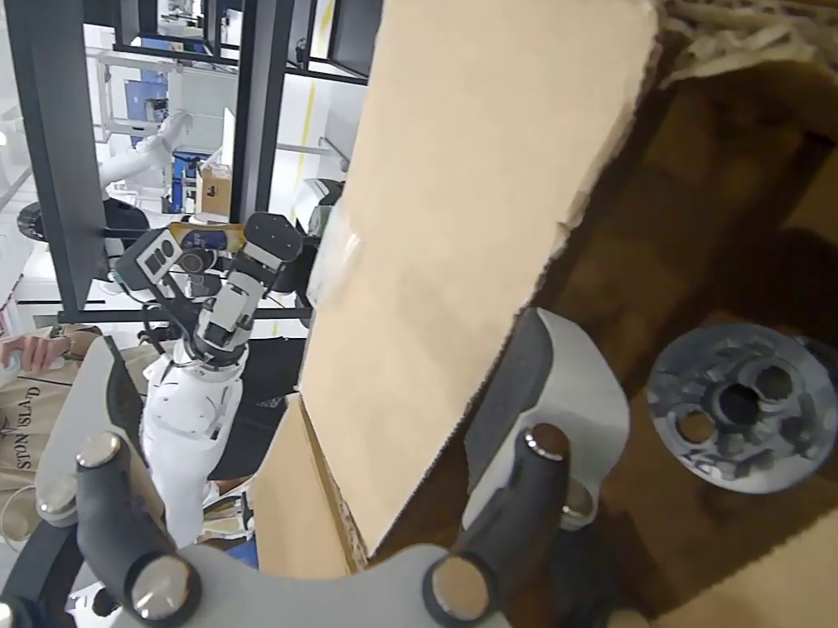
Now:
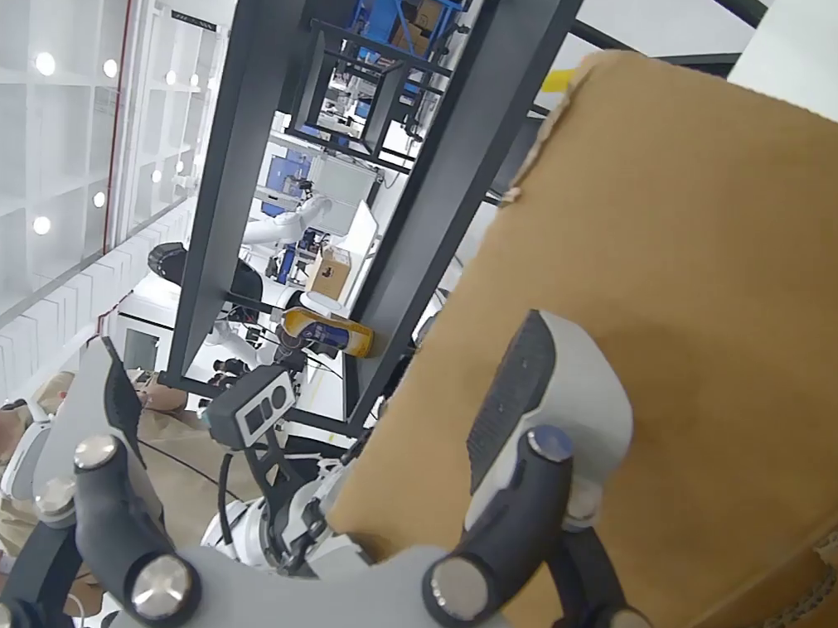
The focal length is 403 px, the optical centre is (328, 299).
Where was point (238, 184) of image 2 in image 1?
[64, 115]
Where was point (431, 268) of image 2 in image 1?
[266, 150]
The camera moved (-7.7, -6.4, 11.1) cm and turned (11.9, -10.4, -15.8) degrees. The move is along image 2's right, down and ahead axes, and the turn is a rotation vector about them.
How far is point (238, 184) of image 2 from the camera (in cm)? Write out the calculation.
In image 1: (64, 115)
Lens distortion: too large to triangulate
Depth by eye ≈ 62.1 cm
